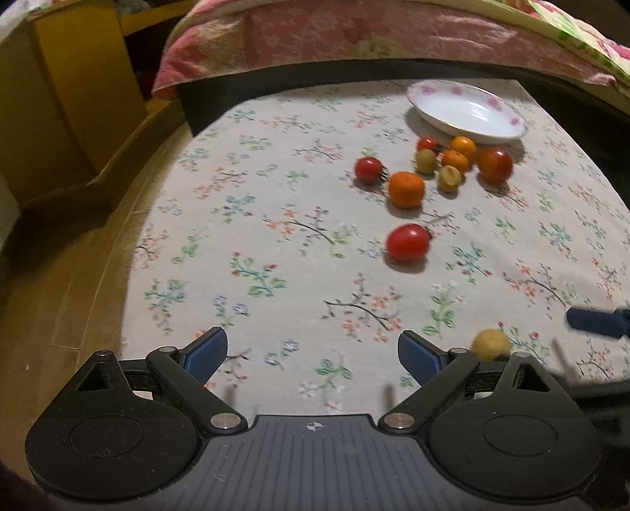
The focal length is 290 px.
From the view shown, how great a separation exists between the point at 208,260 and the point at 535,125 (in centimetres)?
53.6

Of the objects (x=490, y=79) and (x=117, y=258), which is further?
(x=117, y=258)

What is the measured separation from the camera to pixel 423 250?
215 millimetres

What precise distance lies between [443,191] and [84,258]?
82.2cm

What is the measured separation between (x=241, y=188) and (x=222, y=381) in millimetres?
194

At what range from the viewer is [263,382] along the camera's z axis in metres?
0.180

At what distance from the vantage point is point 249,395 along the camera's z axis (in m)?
0.175

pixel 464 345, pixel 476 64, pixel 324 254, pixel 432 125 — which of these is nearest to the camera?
pixel 464 345

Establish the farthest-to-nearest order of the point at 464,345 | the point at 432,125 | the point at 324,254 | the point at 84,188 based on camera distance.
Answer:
the point at 84,188
the point at 432,125
the point at 324,254
the point at 464,345

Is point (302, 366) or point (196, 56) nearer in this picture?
point (302, 366)

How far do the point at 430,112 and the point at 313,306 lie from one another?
0.334 meters

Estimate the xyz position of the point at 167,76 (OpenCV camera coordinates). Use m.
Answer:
(-0.238, -0.310, 0.363)

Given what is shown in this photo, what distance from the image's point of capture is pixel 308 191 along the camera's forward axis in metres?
0.283

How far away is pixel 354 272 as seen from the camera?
0.739 feet

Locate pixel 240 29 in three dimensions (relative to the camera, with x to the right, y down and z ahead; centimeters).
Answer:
(-11.9, -38.2, 34.9)

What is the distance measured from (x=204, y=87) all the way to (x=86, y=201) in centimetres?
52.2

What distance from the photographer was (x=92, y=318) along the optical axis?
0.504m

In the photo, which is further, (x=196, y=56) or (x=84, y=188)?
(x=84, y=188)

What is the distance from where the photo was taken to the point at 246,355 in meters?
0.192

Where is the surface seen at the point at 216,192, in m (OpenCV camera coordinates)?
(-0.103, -0.078, 0.293)

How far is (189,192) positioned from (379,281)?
0.225m

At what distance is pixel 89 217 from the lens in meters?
0.701

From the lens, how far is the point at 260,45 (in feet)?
1.238
